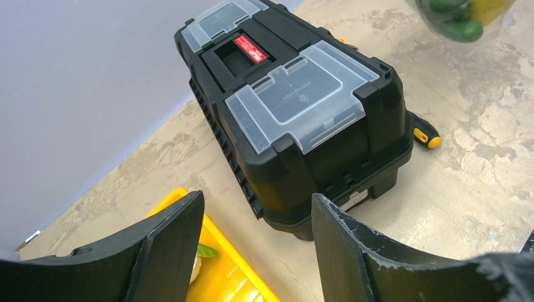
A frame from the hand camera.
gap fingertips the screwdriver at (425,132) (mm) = 359
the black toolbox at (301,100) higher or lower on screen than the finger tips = higher
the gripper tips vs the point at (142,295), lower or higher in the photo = higher
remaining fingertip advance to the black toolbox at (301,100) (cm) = 14
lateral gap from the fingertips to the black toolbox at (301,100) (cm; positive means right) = 4
